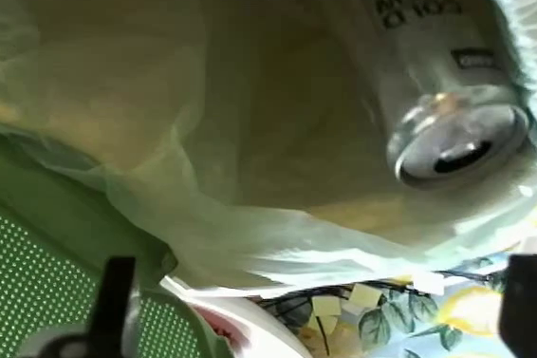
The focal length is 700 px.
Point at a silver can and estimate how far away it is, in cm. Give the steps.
Pixel: (449, 108)
Endpoints: (352, 56), (460, 4)
Size in the image = sqrt((460 - 352)^2 + (56 - 4)^2) = 120 px
Actual size ≈ 4.7 cm
Distance = focal length * actual size / size in the image = 700 * 4.7 / 120 = 27.4 cm
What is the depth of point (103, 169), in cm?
31.1
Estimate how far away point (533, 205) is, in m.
0.286
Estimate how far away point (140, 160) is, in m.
0.308
